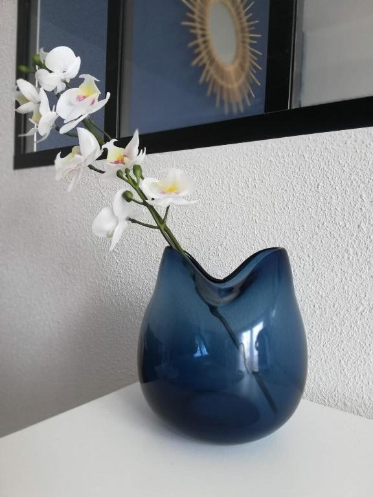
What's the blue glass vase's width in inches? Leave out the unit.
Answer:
7
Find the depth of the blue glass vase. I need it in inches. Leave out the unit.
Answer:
24
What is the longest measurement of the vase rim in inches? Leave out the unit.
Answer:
5
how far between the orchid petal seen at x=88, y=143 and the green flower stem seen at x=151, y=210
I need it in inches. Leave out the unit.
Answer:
4
